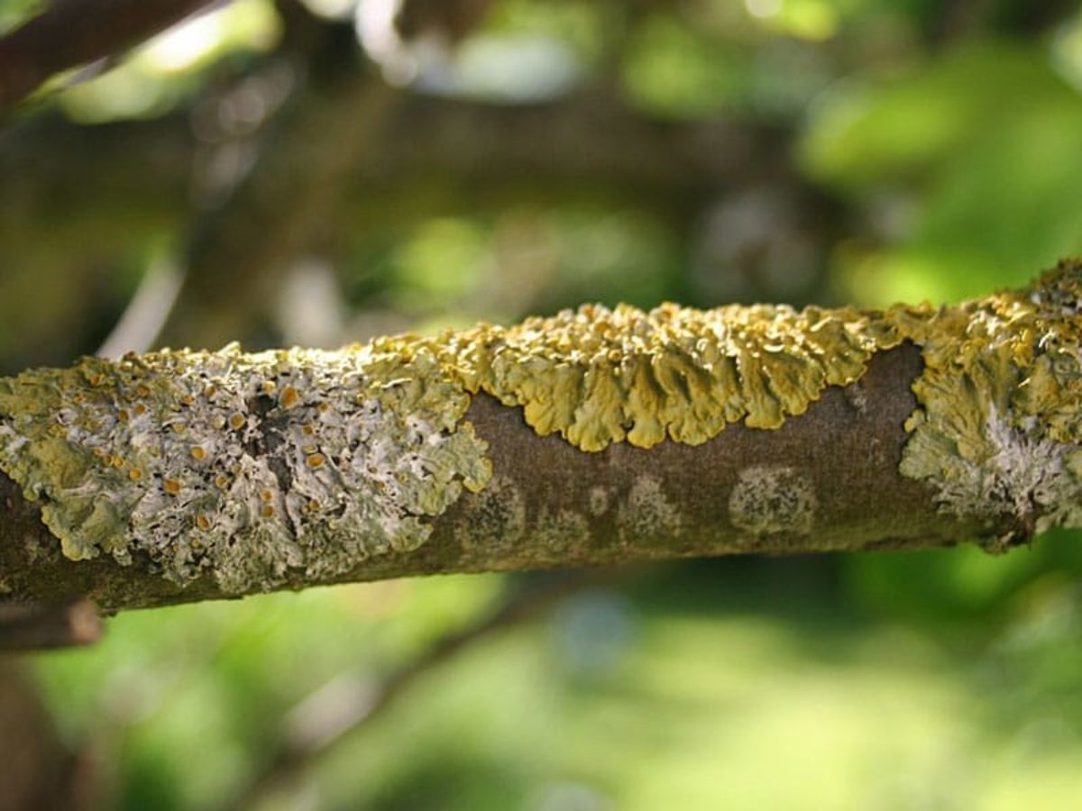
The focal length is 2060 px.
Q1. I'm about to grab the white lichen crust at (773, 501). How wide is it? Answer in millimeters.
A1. Approx. 11 mm.

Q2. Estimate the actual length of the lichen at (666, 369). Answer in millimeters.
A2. Approx. 54 mm.

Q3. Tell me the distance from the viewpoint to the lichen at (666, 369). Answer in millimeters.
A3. Approx. 251 mm.

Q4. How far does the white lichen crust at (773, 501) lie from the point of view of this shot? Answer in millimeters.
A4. Approx. 247 mm.

